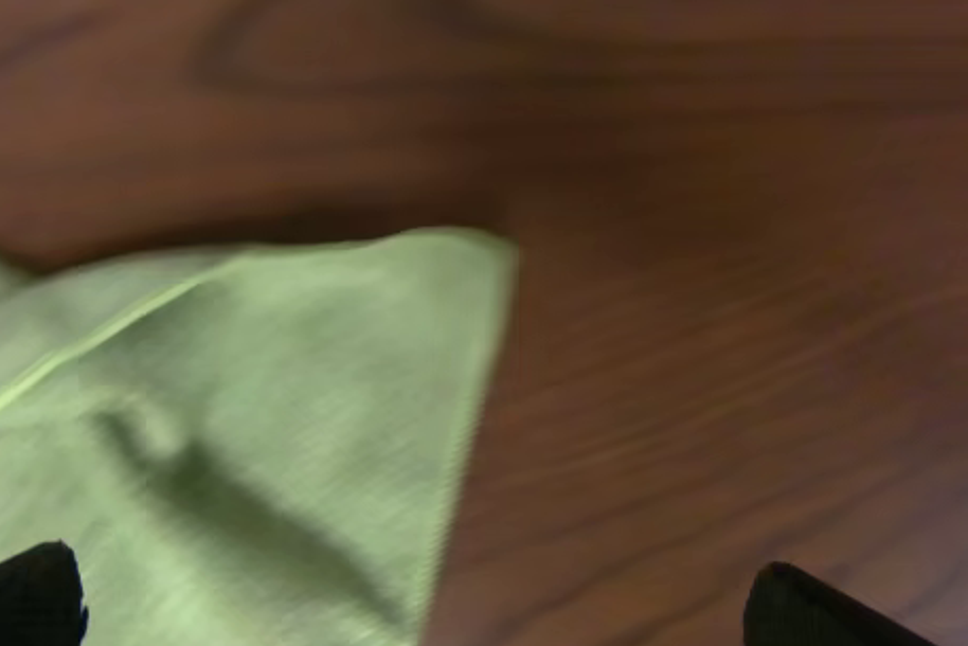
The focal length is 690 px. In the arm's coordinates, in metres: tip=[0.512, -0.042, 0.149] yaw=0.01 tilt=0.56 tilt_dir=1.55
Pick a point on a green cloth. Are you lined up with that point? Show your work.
Green cloth: pixel (193, 411)
Spot straight below the gripper: (404, 510)
Offset right in the picture ≈ -0.079 m
Offset up in the picture ≈ 0.036 m
Picture right, in the arm's axes = (cos(yaw), sin(yaw)) = (cos(0.01), sin(0.01)) = (1.000, 0.010)
Picture up, in the arm's axes = (-sin(yaw), cos(yaw)) = (-0.010, 1.000)
Move = offset right × picture right + offset up × picture up = -0.079 × (1.000, 0.010) + 0.036 × (-0.010, 1.000) = (-0.079, 0.035) m
New position = tip + move = (0.512, -0.042) + (-0.079, 0.035) = (0.433, -0.007) m
Length of the move = √((-0.079)² + 0.035²) = 0.086 m
Lined up (within 0.02 m)? 0.086 ≥ 0.02, so no
